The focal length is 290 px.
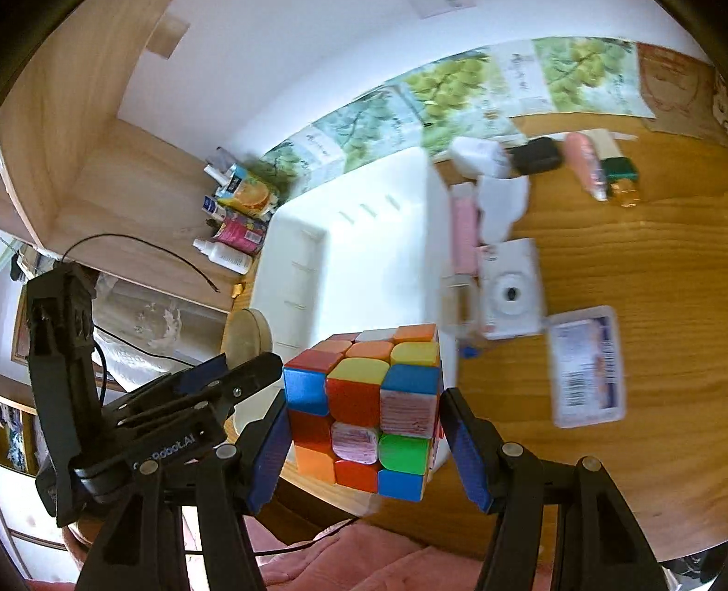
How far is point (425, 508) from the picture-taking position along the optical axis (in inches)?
8.57

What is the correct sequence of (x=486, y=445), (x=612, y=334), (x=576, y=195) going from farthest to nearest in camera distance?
(x=576, y=195) > (x=612, y=334) > (x=486, y=445)

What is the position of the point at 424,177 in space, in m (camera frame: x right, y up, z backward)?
(0.053, 0.107, -0.237)

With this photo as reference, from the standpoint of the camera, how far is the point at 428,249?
215 millimetres

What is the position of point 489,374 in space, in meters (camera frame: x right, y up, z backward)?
(0.113, -0.070, -0.233)

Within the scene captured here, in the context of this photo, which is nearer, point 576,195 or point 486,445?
point 486,445

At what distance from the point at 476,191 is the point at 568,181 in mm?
110

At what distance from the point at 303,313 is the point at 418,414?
1.109ft

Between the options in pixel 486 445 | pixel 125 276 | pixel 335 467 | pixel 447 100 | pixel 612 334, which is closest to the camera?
pixel 486 445

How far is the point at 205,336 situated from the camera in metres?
0.58

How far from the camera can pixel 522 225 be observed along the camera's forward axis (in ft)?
0.84

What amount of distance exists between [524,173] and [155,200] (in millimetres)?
607

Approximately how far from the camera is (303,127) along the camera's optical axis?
0.42m

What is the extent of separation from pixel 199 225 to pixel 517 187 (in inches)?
21.76

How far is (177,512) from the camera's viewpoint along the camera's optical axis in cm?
5.1

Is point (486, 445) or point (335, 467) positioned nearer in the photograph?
point (486, 445)

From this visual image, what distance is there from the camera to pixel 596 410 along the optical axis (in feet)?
0.46

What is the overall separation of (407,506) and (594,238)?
32.5 cm

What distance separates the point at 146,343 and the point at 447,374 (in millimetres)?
577

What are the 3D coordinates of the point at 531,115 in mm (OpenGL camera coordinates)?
(222, 252, -281)

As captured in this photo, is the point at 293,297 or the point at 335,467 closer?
the point at 335,467

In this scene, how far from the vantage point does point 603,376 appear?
0.477ft

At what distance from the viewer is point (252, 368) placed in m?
0.15
